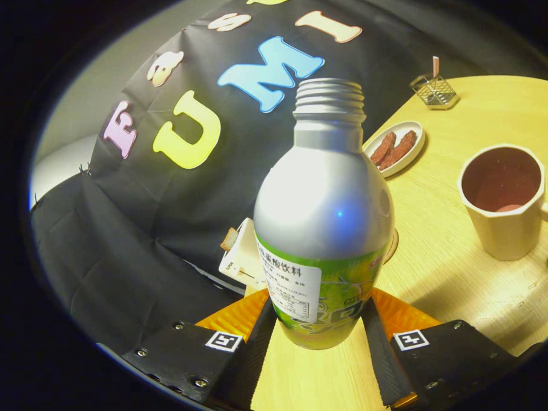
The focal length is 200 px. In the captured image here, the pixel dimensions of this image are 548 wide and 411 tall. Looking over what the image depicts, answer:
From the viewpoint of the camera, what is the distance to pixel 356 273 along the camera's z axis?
7.3cm

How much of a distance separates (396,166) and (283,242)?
0.404 metres

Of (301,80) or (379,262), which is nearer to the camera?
(379,262)

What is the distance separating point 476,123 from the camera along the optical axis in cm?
21.1

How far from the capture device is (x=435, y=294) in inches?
6.13

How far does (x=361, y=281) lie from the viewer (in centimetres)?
7.7

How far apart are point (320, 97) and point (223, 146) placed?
0.752 metres

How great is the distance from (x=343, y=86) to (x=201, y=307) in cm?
96.9

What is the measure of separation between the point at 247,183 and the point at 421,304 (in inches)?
28.61

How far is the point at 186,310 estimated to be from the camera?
2.271 feet

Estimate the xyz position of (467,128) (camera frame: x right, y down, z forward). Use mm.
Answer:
(392, -201, 234)

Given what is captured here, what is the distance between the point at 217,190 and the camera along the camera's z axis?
0.810m

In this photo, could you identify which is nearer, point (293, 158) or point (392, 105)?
point (293, 158)

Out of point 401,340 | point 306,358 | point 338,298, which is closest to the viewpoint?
point 401,340

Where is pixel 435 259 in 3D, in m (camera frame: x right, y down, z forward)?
(0.207, 0.084, 0.187)

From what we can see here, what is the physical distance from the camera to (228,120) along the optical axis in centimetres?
71.0

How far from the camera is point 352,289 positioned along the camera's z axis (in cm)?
7.8

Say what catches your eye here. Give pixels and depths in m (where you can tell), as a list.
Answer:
- wire holder [434, 91]
- silver aluminium bottle [323, 209]: 0.066 m
- cream cup [503, 200]
- coaster [393, 245]
- small white dish [405, 157]: 0.345 m
- wooden table [459, 275]: 0.140 m
